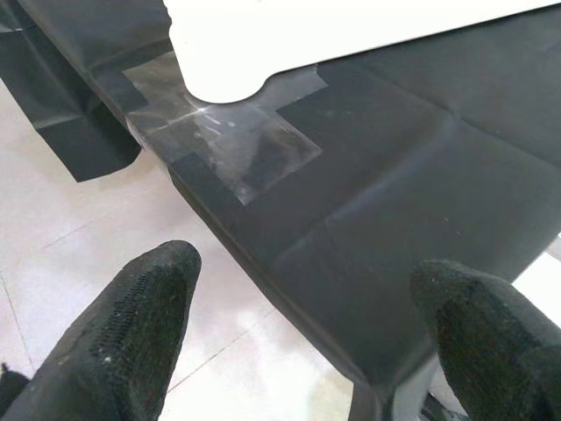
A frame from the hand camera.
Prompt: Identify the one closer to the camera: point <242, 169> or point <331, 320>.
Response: Point <331, 320>

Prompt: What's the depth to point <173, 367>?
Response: ~8.5 centimeters

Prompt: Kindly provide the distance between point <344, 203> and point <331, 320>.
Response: ~6.9 centimeters

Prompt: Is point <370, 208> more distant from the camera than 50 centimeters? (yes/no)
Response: No

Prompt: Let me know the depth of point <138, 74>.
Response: ~29.2 centimeters

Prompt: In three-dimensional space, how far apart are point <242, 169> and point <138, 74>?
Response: ~14.0 centimeters

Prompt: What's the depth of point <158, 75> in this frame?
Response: ~28.8 centimeters

